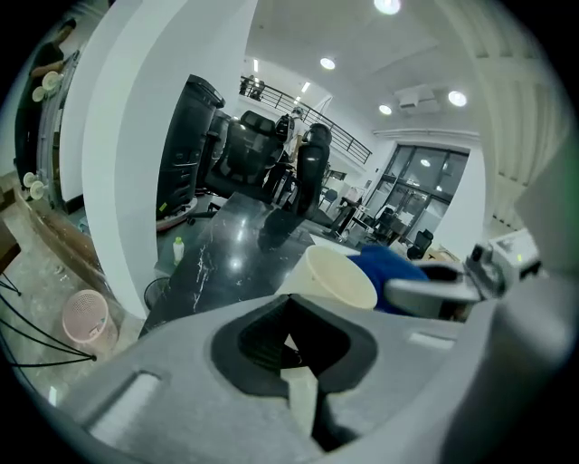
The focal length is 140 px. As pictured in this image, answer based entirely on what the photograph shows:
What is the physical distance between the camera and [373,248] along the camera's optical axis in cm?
15.4

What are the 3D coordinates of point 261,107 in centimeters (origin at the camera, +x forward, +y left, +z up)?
(411.6, 107.4, 463.8)

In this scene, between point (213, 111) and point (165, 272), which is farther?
point (213, 111)

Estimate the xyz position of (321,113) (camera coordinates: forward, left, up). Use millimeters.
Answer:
(4724, -1379, 4936)

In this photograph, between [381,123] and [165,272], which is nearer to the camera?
[165,272]

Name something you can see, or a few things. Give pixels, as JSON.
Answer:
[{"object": "cream handle", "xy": [303, 396]}]

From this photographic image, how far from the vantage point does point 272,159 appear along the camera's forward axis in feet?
4.27

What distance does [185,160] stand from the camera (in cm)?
75.1

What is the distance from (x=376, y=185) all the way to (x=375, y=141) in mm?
2301

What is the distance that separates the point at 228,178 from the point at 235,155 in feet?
0.72

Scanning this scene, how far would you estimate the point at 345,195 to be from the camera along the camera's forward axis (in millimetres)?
5650

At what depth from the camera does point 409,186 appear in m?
4.28

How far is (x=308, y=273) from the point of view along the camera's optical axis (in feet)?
0.36

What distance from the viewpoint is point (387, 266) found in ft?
0.42

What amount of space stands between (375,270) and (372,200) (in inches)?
268.63

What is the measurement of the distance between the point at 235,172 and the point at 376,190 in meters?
6.42

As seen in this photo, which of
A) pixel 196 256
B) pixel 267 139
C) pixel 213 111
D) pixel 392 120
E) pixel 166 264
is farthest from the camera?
pixel 392 120

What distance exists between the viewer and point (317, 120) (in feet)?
15.99
